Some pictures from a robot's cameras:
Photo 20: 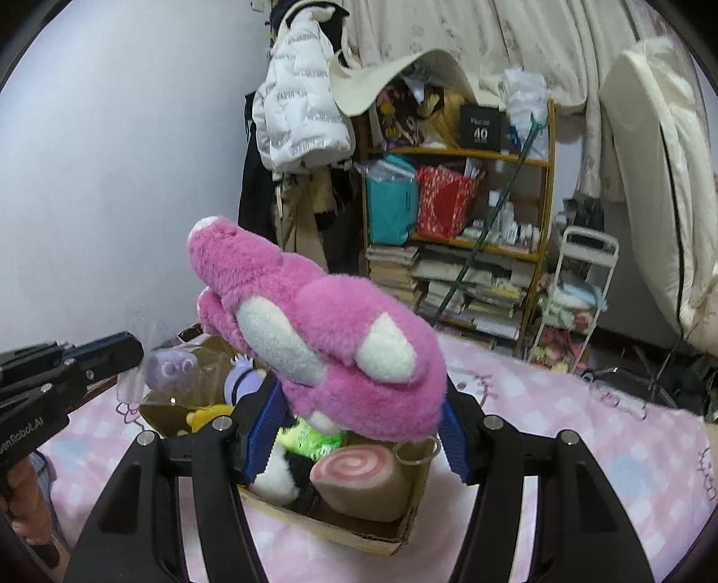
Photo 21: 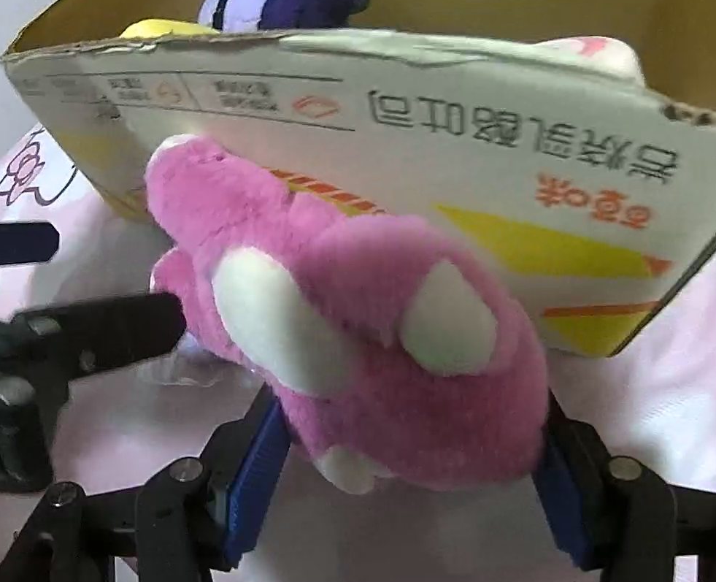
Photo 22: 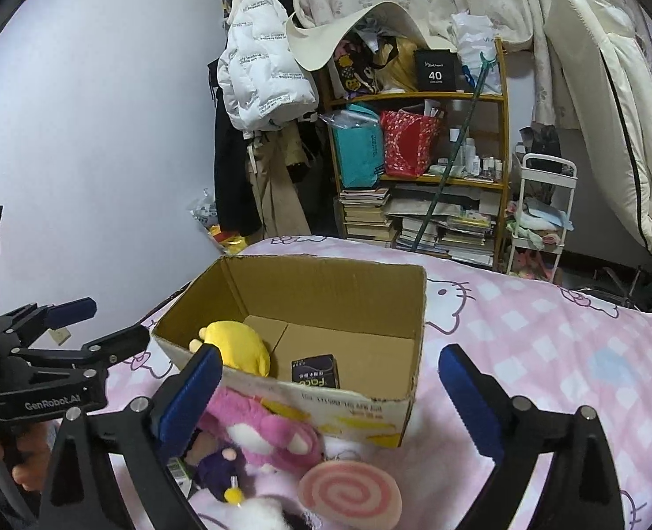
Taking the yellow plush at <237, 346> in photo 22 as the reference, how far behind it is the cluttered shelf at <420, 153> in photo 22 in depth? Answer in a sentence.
That's about 65.2 centimetres.
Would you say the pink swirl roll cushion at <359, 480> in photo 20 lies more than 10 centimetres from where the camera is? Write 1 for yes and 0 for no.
1
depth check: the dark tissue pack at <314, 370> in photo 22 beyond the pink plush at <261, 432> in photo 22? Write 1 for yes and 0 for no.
1
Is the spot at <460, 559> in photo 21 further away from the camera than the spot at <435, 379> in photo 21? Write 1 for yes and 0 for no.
1
